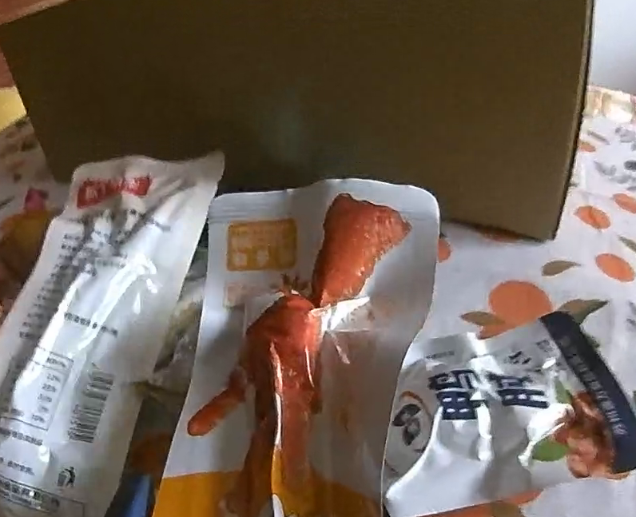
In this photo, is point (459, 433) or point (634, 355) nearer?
point (459, 433)

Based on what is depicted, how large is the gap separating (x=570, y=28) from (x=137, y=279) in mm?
183

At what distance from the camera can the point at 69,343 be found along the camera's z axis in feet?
0.474

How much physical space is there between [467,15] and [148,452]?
186 millimetres

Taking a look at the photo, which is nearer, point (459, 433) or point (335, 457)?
point (335, 457)

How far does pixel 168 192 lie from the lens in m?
0.197

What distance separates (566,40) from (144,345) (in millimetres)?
187

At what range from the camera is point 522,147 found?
0.188 metres

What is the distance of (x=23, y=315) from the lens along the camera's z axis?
0.158m

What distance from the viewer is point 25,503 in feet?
0.372

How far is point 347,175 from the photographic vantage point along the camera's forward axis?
0.750 feet

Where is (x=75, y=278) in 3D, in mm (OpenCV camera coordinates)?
(-84, 5, 157)

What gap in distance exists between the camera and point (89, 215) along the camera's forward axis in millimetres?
196

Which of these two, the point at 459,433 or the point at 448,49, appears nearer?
the point at 459,433

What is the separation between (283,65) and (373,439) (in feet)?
0.526

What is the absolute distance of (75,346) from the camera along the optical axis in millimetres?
145

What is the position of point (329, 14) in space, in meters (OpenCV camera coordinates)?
(0.008, -0.097, 0.179)

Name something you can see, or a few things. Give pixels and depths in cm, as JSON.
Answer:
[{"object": "long orange drumstick packet", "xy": [284, 433], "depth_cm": 10.0}, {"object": "open cardboard box", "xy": [300, 84], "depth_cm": 20.4}, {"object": "white packet", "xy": [83, 323], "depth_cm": 15.0}]
